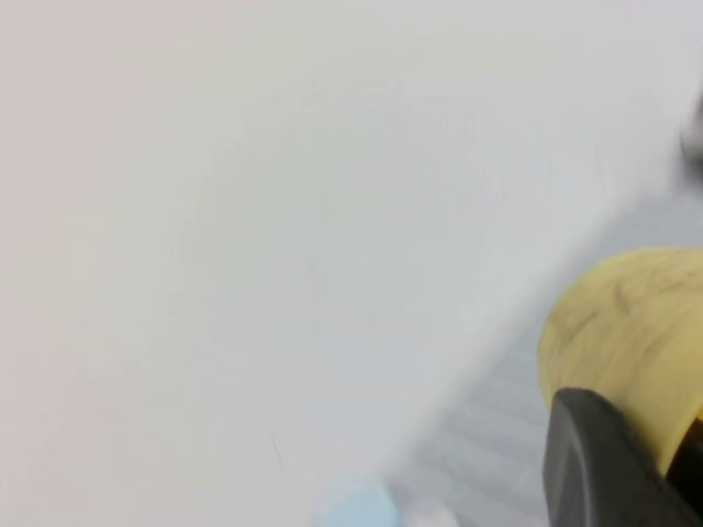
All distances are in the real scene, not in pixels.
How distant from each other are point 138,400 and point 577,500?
16.75 inches

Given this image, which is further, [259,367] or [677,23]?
[677,23]

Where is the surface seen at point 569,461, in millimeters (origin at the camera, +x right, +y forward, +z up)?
(34, 105, -30)

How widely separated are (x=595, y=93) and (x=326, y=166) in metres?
0.30

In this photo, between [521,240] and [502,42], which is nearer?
[502,42]

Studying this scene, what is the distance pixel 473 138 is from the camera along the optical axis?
1.889 ft

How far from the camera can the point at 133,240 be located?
17.46 inches

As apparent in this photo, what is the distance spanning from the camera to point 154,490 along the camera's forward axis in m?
0.50

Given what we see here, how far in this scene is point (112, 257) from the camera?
44.0 cm

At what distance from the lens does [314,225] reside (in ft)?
1.66

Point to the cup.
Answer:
(627, 331)

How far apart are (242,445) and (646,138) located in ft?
1.69

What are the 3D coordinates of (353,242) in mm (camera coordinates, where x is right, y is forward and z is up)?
(0, 533, 23)

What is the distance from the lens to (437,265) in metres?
0.59

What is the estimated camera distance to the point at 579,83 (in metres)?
0.63

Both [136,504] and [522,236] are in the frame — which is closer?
[136,504]

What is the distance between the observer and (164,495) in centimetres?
50.7

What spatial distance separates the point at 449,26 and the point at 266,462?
37.8 centimetres
